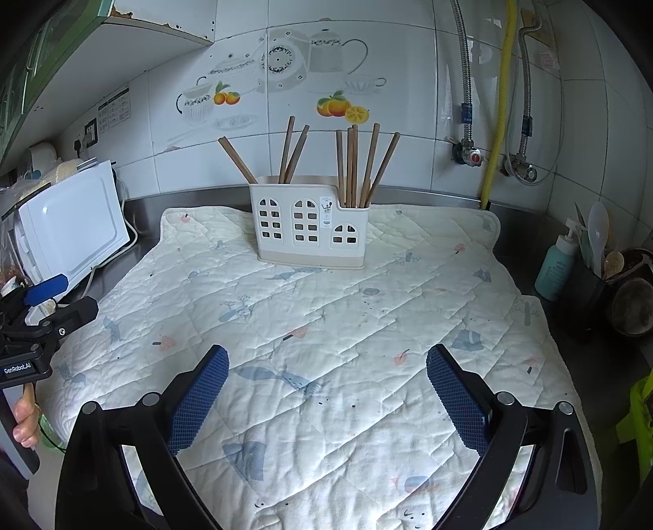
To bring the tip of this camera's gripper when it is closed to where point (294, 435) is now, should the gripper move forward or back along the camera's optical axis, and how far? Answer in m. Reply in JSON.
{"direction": "forward", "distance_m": 0.062}

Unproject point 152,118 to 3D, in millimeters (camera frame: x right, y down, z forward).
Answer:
(-432, -397, 418)

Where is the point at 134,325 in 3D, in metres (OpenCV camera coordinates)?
(-0.288, 0.072, 0.294)

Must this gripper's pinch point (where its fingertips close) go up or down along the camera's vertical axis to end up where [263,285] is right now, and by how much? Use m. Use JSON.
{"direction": "up", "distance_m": 0.024}

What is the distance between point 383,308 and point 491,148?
1.325 feet

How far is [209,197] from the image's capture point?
0.509 metres

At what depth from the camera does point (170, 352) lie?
0.858ft

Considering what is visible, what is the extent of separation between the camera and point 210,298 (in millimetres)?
354

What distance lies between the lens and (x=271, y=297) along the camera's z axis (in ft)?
1.174

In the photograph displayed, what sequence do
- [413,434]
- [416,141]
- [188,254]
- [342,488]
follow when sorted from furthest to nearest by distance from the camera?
[188,254], [416,141], [413,434], [342,488]

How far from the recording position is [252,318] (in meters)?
0.321

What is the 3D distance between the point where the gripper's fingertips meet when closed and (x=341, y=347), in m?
0.158

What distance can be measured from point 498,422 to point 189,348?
1.029 feet

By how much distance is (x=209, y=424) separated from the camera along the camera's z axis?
19.2 cm

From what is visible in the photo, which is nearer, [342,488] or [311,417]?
[342,488]

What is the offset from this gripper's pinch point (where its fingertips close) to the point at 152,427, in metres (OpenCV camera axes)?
(-0.052, 0.008, -0.078)

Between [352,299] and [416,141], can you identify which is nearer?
[352,299]

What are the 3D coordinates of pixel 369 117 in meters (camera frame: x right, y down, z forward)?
(0.083, -0.303, 0.399)

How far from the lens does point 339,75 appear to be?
0.357 meters

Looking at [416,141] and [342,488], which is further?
[416,141]

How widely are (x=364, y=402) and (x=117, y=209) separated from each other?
705mm

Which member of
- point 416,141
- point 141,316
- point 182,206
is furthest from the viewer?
point 182,206

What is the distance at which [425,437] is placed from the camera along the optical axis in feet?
0.594

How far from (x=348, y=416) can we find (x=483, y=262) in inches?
16.07

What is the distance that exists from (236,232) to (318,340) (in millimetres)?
350

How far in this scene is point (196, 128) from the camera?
43.7cm

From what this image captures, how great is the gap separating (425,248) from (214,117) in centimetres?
52.9
